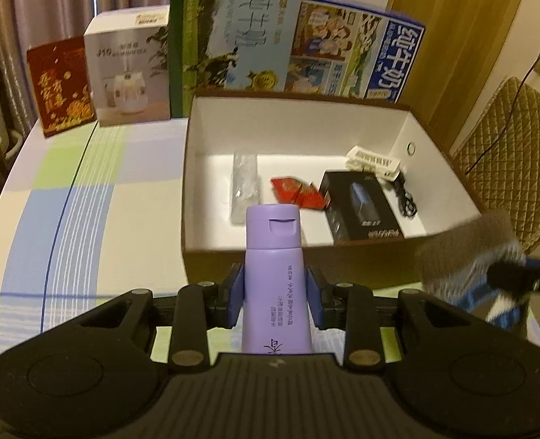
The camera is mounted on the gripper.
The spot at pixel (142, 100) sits 45.4 cm from the camera.
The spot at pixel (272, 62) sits 46.5 cm from the camera.
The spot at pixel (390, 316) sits 9.4 cm from the camera.
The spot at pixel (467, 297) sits 17.4 cm from the camera.
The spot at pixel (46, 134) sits 42.1 cm from the camera.
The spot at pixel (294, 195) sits 39.4 cm from the camera.
